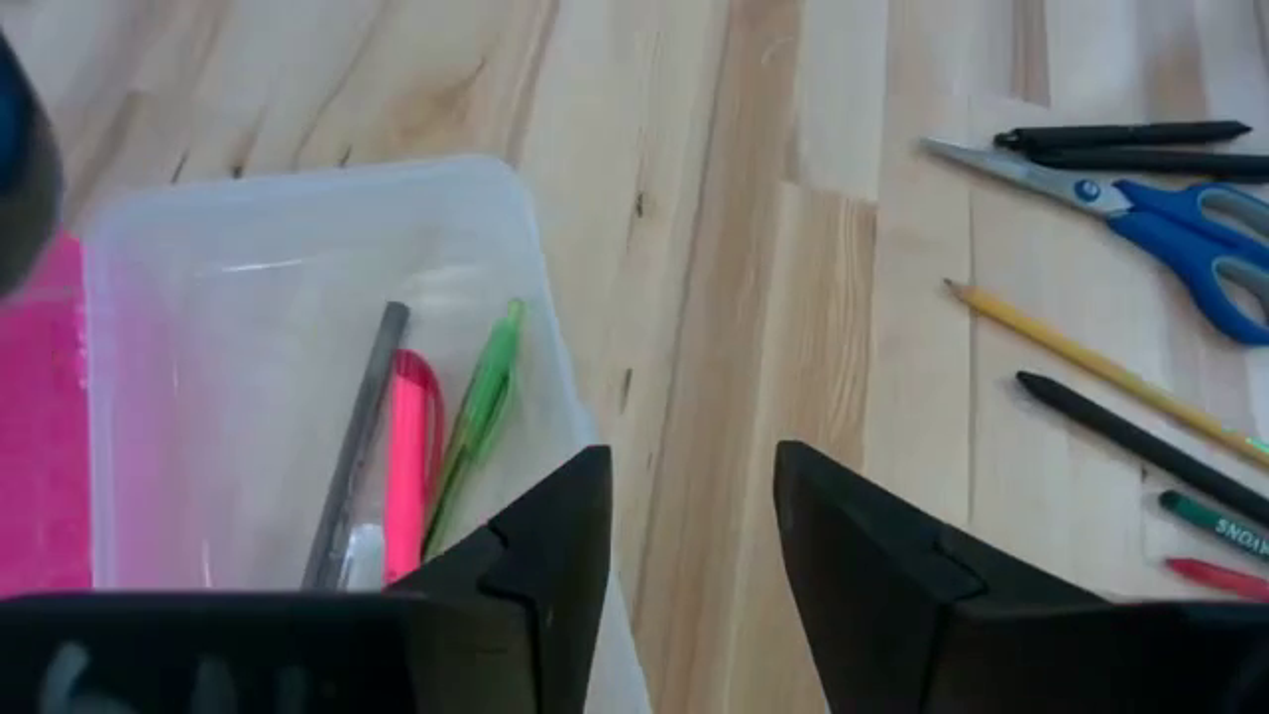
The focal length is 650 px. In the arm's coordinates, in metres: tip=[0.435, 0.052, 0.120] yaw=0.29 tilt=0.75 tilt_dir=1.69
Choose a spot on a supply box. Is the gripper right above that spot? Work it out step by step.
Supply box: at (238, 258)
Going straight down, the gripper lands at: (617, 552)
Offset right in the picture ≈ -0.137 m
Offset up in the picture ≈ 0.095 m
Picture right, in the arm's axes = (cos(yaw), sin(yaw)) = (cos(0.29), sin(0.29)) = (0.958, 0.286)
Picture up, in the arm's axes = (-sin(yaw), cos(yaw)) = (-0.286, 0.958)
Move = offset right × picture right + offset up × picture up = -0.137 × (0.958, 0.286) + 0.095 × (-0.286, 0.958) = (-0.158, 0.052) m
Target = tip + move = (0.435, 0.052) + (-0.158, 0.052) = (0.277, 0.104) m
Distance to move = √((-0.158)² + 0.052²) = 0.166 m
Lined up (within 0.02 m)? 0.166 ≥ 0.02, so no
